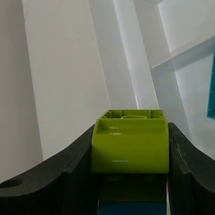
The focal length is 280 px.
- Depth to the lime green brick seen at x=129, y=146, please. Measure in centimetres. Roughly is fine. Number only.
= 12
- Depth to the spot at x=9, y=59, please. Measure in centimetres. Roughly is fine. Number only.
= 78
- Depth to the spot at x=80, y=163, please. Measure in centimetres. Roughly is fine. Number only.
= 10
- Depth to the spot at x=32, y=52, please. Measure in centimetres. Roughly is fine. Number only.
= 69
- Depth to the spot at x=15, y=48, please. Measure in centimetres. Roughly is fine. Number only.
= 79
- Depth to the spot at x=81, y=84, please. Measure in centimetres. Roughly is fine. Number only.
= 50
